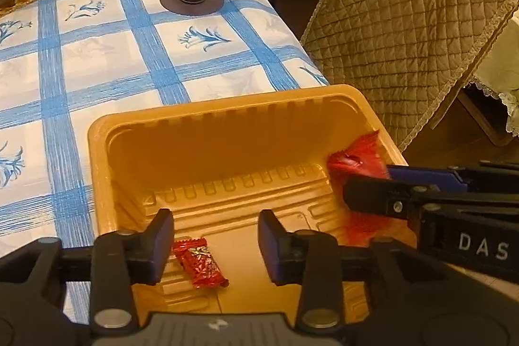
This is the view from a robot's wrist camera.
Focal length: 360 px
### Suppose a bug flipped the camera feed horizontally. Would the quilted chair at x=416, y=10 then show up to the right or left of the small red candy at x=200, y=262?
Left

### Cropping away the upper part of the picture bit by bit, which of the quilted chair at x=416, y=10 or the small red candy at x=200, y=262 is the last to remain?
The small red candy

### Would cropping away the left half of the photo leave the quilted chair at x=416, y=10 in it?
Yes

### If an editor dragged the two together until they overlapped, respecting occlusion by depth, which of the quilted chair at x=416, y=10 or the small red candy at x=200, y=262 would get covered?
The quilted chair

